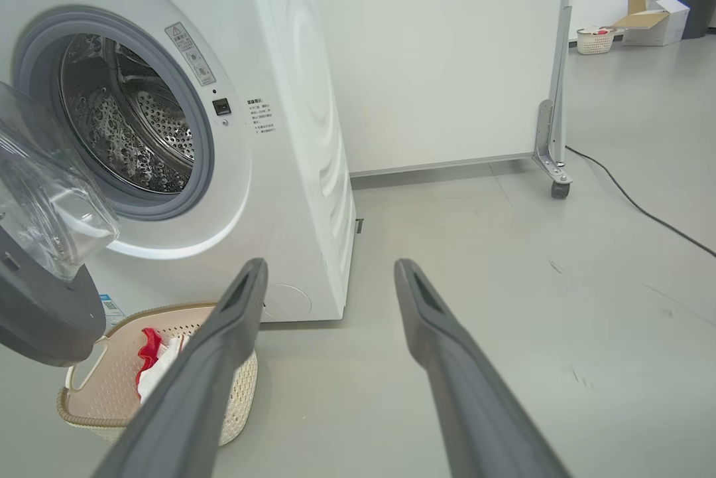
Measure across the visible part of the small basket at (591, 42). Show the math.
Real span: about 21.8 cm
Opposite edges: (577, 42), (612, 42)
Span in the image = 612 - 577 = 35 px
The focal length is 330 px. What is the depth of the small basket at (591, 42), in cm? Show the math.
Depth = focal length * real span / span in the image = 330 * 21.8 / 35 = 205.5 cm
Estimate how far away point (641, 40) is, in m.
2.03
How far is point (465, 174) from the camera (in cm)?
107.4
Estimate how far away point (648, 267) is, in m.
0.61
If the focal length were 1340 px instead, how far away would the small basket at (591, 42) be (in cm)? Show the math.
Depth = focal length * real span / span in the image = 1340 * 21.8 / 35 = 834.6 cm
